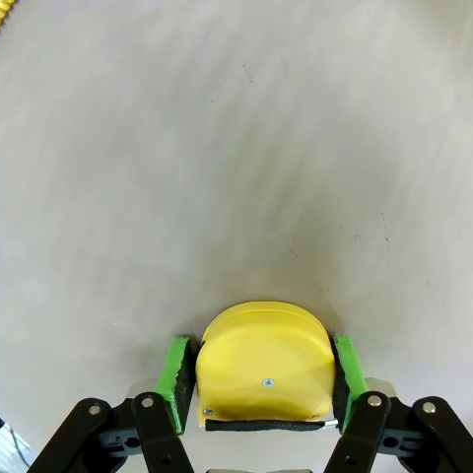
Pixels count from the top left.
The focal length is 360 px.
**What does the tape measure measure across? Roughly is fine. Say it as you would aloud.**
Five centimetres

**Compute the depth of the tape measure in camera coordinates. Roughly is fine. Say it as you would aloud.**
Twelve centimetres

